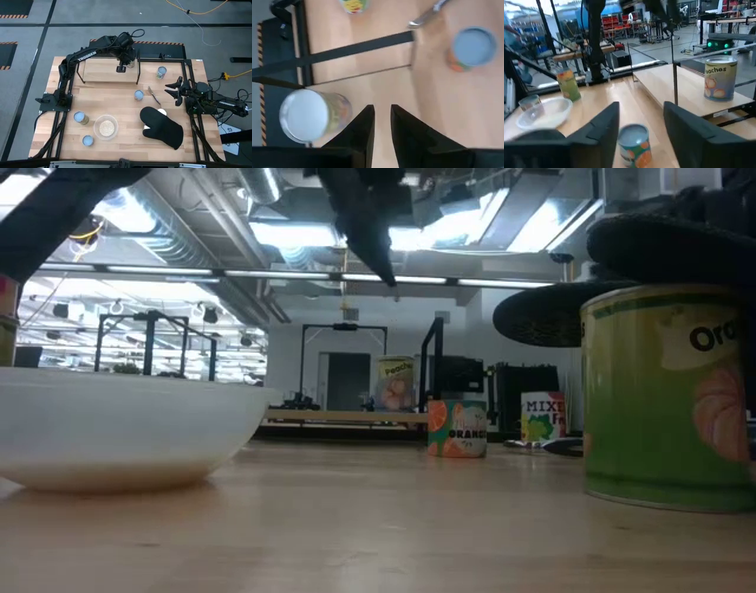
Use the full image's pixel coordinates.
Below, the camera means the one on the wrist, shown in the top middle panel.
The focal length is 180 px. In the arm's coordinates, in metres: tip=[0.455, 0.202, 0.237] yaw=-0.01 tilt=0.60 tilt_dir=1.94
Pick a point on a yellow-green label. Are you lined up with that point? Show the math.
Yellow-green label: pixel (335, 113)
Spot straight below the gripper: (401, 114)
Gap right in the picture ≈ -0.081 m
Gap up in the picture ≈ 0.002 m
Picture right, in the arm's axes = (cos(yaw), sin(yaw)) = (cos(-0.01), sin(-0.01)) = (1.000, -0.010)
Picture up, in the arm's axes = (-sin(yaw), cos(yaw)) = (0.010, 1.000)
Move = gap right × picture right + gap up × picture up = -0.081 × (1.000, -0.010) + 0.002 × (0.010, 1.000) = (-0.081, 0.003) m
Target = tip + move = (0.455, 0.202) + (-0.081, 0.003) = (0.374, 0.205) m
Length of the move = √((-0.081)² + 0.003²) = 0.081 m
Lined up (within 0.02 m)? 0.081 ≥ 0.02, so no
